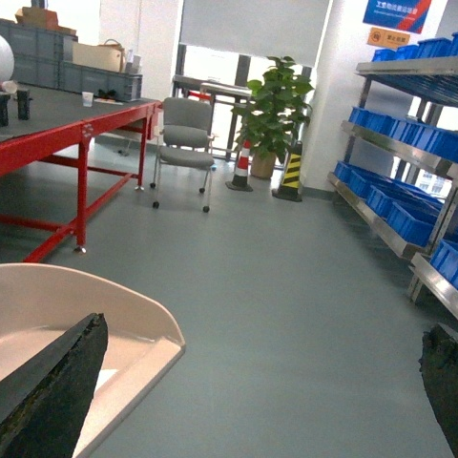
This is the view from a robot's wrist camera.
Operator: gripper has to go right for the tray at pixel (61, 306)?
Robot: nope
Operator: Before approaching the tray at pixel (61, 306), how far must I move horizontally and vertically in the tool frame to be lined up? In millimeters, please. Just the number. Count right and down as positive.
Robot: (-158, 147)
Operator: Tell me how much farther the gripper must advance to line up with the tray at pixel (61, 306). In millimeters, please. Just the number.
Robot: 176
